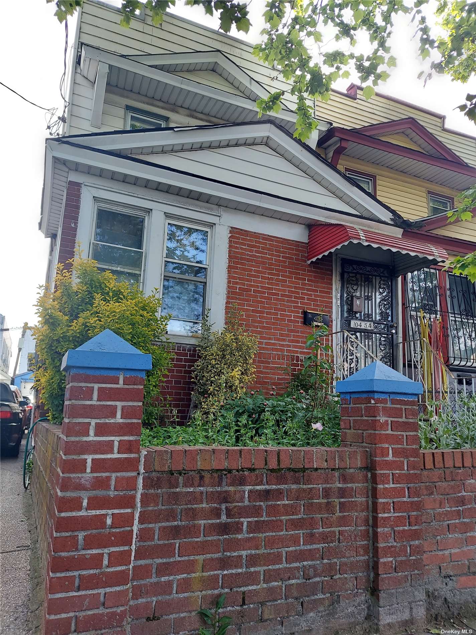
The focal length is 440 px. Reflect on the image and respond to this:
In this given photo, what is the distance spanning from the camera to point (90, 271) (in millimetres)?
4562

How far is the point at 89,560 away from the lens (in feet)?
7.36

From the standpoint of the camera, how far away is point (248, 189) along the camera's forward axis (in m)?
6.46

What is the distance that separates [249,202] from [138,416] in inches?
185

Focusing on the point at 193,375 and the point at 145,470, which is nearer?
the point at 145,470

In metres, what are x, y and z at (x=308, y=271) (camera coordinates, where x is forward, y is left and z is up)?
(6.96, -1.12, 0.72)

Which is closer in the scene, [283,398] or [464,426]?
[464,426]

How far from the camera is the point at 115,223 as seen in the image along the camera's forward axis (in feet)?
19.7

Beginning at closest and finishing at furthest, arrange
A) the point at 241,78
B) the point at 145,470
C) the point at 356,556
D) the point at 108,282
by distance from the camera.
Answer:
the point at 145,470, the point at 356,556, the point at 108,282, the point at 241,78

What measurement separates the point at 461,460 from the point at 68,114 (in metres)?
7.01

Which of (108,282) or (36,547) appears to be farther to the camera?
(108,282)

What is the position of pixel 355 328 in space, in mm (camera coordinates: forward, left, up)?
(7141, -1912, -171)

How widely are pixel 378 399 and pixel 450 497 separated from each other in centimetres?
102

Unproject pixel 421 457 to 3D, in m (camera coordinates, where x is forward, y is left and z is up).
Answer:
(3.25, -1.35, -1.03)

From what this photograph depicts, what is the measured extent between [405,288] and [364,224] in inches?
69.0

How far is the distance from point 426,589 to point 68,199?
553 centimetres

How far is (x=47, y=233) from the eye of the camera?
320 inches

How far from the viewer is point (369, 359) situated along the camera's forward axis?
7.04 meters

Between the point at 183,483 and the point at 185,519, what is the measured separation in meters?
0.20

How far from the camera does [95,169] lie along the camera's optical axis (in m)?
5.72

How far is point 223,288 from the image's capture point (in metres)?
6.37

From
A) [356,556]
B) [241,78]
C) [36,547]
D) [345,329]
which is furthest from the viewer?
[241,78]

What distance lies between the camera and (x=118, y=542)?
2309 mm
